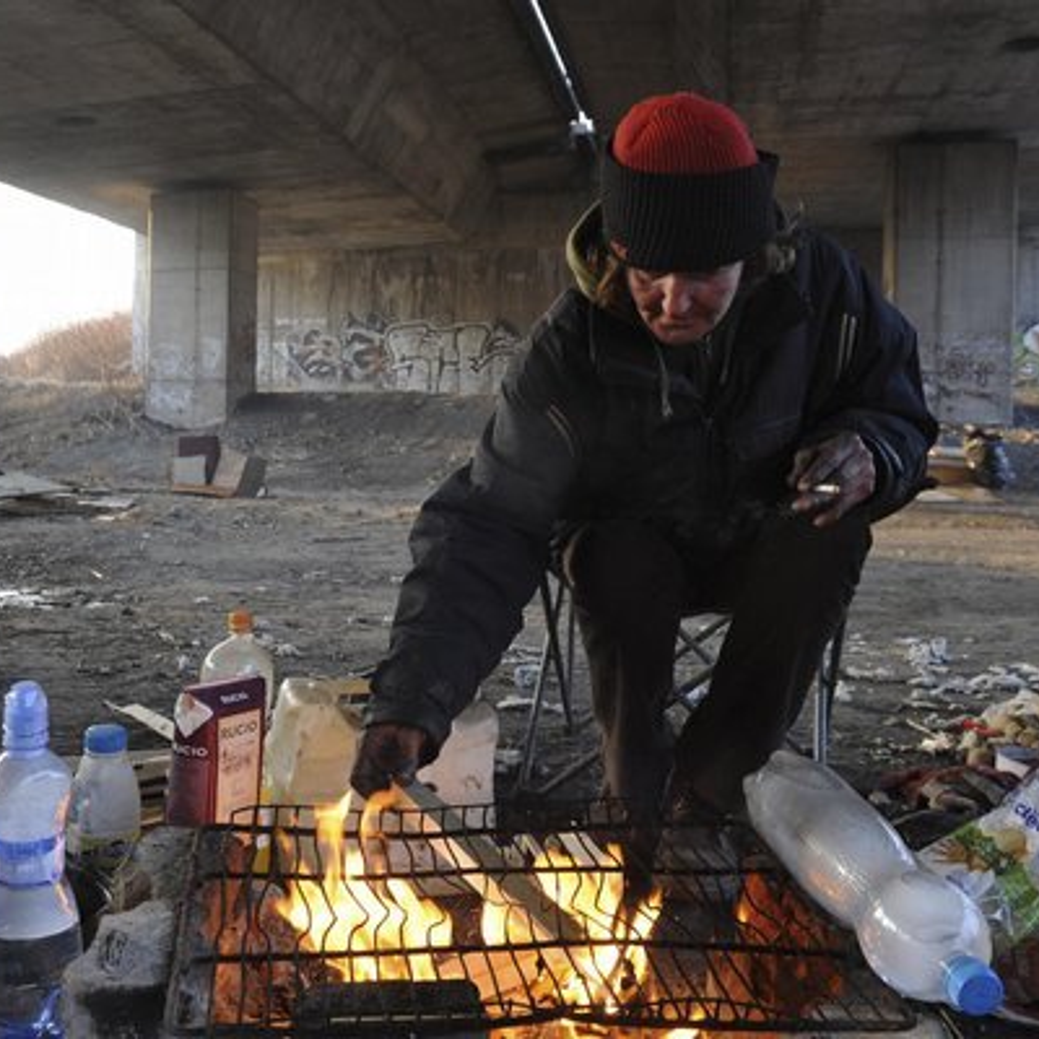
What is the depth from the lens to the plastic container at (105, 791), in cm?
239.3
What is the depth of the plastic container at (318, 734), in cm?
233.0
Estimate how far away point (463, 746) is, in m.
2.652
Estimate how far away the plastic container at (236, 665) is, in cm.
278.9
